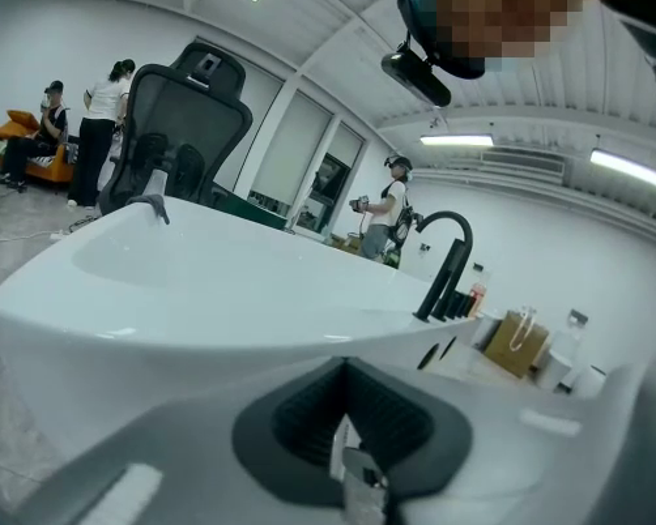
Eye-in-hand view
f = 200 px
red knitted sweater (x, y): Not in the image
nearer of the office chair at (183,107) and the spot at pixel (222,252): The spot at pixel (222,252)
